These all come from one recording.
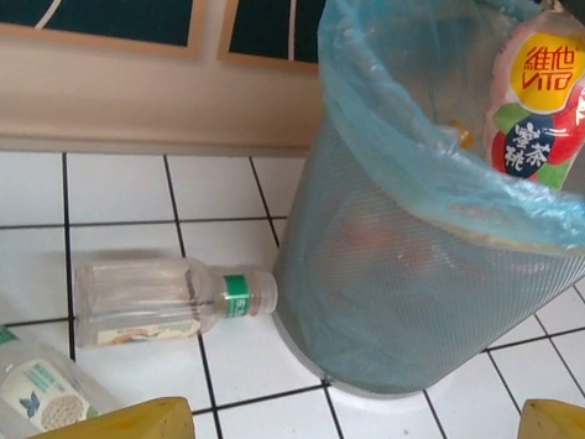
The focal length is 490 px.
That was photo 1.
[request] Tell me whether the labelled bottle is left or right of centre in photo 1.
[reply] right
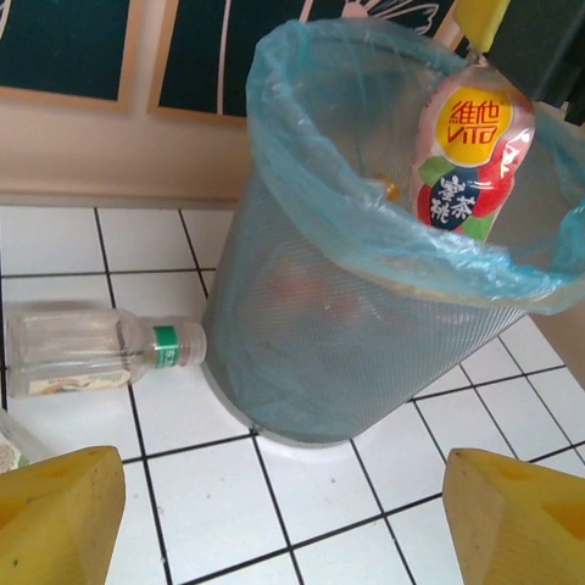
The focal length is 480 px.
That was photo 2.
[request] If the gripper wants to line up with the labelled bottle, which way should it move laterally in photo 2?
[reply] right
